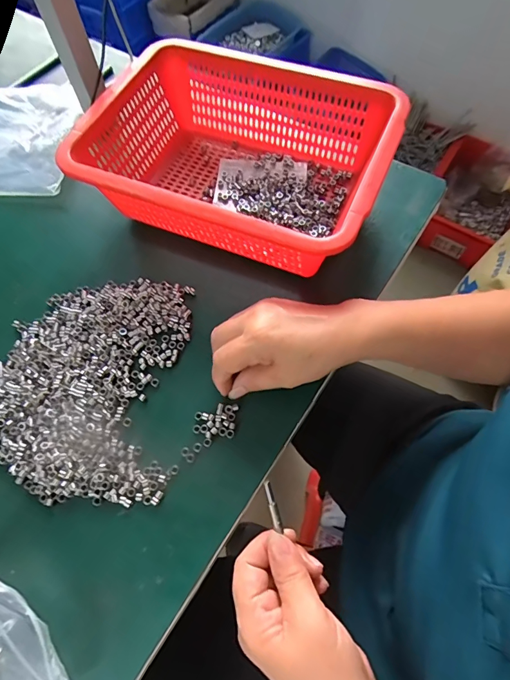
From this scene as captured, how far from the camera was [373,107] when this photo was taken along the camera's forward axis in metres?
0.429

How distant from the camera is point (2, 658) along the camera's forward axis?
11.14 inches

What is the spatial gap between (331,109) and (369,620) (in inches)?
20.26

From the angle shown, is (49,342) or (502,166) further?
(502,166)

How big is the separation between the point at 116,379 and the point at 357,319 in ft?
0.761

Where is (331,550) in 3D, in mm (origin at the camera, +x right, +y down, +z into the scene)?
(97, 266, 501)

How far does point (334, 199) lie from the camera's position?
466 mm

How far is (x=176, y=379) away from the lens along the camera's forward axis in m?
0.387

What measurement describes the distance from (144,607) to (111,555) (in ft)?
0.156

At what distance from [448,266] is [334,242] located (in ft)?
4.092

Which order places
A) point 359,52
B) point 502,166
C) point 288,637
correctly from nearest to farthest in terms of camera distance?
point 288,637 < point 502,166 < point 359,52

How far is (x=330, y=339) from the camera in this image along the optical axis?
12.33 inches

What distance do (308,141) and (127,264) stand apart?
0.269 metres

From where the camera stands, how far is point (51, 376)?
0.383 m

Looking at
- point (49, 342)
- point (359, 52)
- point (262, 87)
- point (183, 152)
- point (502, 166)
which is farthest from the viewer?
point (359, 52)

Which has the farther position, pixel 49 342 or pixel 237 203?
pixel 237 203

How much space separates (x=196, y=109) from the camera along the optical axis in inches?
20.46

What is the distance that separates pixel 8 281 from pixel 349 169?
0.429m

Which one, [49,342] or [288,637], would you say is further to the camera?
[49,342]

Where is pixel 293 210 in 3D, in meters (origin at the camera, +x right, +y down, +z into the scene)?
(0.045, -0.149, 0.457)

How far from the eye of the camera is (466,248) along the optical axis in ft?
4.307

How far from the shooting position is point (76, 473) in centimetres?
34.3

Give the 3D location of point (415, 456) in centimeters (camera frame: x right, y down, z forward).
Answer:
(17.5, 12.8, 43.2)
